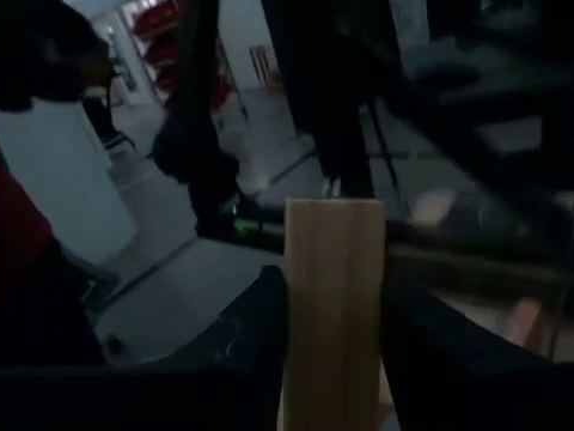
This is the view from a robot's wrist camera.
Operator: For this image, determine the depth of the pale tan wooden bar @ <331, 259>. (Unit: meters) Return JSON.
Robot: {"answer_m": 0.086}
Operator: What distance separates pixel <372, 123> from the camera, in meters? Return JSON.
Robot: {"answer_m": 0.314}
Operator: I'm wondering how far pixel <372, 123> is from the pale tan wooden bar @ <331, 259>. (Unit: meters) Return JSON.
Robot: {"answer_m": 0.250}
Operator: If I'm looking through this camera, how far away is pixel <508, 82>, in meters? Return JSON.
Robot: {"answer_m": 0.615}
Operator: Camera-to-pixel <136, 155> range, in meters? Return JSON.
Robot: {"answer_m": 3.939}
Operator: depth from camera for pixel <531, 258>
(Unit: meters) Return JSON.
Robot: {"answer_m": 0.325}
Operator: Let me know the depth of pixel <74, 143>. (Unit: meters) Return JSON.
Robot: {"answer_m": 2.320}
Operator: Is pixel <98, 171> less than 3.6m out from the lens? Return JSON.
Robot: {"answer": true}
